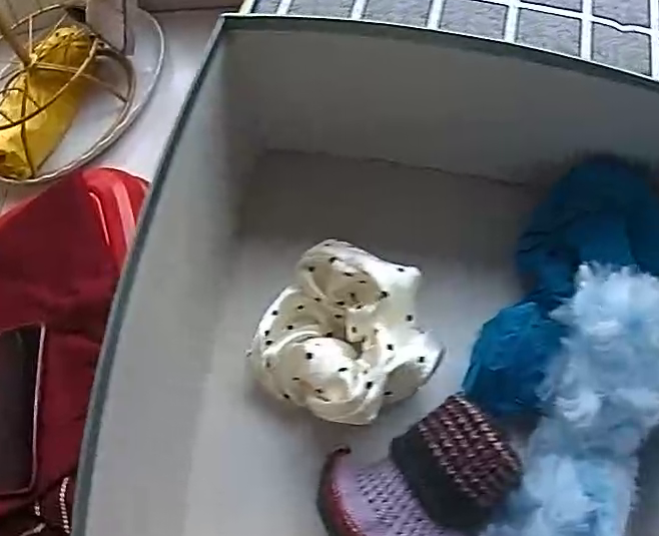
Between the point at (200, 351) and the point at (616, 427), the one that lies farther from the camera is the point at (200, 351).
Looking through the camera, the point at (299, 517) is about 0.242 m away.
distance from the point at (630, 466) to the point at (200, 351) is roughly 0.178 m
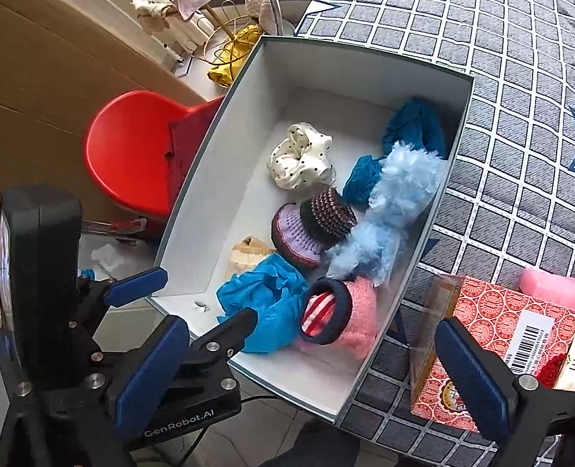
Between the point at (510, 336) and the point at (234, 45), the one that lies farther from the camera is the point at (234, 45).
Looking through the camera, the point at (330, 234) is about 0.244 m away.
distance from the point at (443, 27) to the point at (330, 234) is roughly 0.304 m
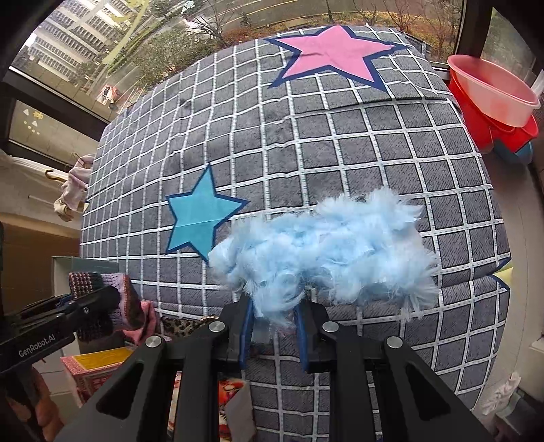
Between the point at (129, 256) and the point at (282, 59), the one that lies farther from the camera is the point at (129, 256).
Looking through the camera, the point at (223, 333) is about 0.074 m away.
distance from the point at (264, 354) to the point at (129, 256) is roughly 0.264 m
